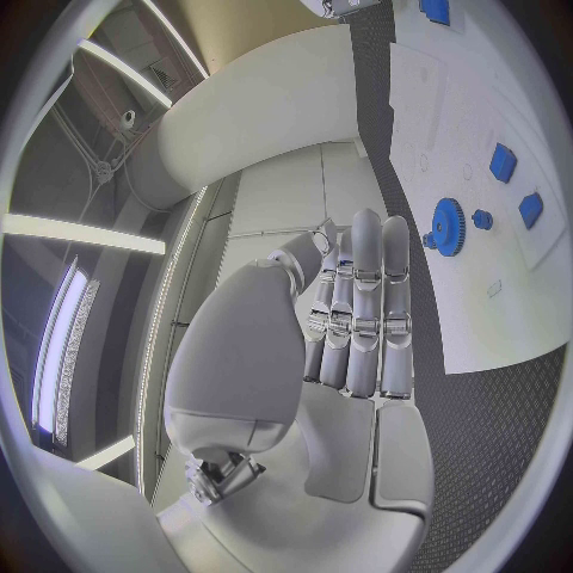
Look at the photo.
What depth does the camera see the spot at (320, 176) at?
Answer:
4.1 feet.
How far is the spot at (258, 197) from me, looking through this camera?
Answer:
4.5 feet.
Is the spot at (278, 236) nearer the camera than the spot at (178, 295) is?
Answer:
Yes.
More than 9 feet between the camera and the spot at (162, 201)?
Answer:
No.
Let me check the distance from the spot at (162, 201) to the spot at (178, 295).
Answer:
3.0 feet.
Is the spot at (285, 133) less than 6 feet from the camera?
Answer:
Yes.
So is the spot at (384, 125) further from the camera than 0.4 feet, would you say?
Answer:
Yes.
